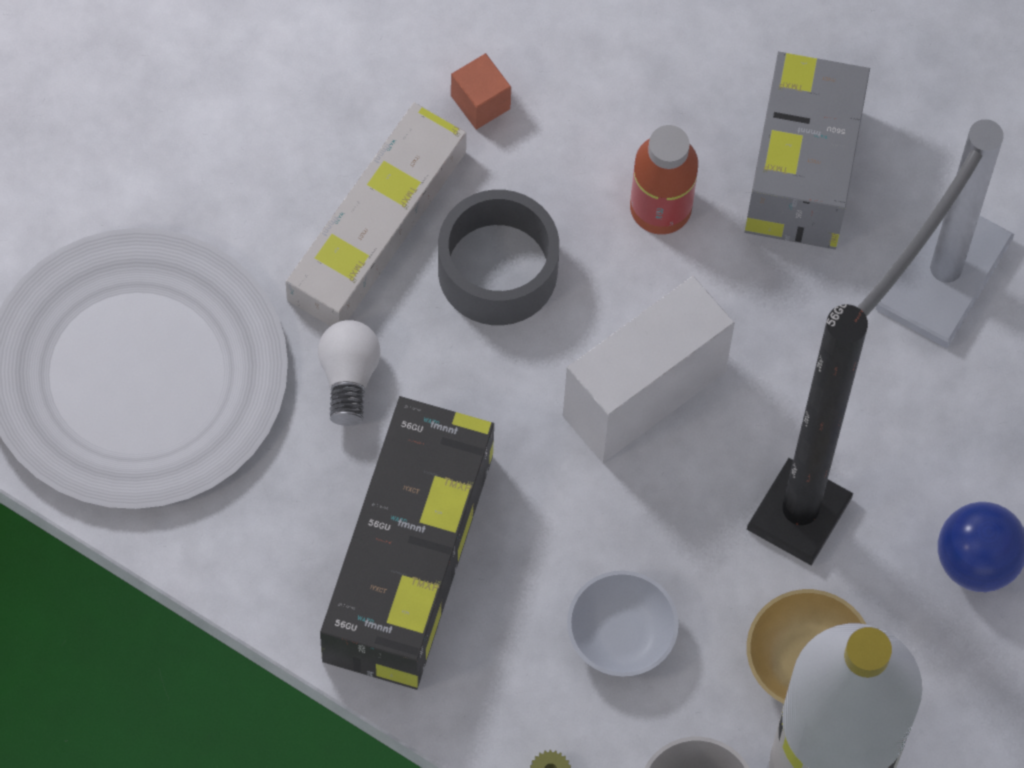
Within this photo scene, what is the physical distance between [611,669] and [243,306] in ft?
1.307

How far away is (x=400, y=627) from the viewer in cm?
286.6

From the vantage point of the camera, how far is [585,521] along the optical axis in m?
2.974

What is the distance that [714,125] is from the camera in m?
3.100

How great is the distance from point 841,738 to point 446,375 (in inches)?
19.87

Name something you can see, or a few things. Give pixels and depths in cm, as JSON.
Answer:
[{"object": "box", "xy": [407, 543], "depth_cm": 289.0}, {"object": "block", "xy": [480, 91], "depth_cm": 306.2}]

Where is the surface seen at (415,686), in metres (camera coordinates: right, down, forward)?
(-0.070, 0.221, 2.914)

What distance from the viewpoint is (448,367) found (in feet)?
9.904

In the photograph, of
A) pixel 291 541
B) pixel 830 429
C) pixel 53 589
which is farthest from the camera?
pixel 53 589

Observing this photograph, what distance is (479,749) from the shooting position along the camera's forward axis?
2.906 meters

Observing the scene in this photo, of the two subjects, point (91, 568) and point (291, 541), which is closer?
point (291, 541)

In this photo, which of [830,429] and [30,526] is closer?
[830,429]

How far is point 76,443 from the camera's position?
2982mm

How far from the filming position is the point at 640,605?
294.4 centimetres

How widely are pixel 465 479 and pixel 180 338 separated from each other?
264mm

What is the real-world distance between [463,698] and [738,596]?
0.219 m

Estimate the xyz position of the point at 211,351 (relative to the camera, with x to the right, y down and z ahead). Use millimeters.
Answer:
(-227, -25, 3015)

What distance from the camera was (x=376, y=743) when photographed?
3784 mm
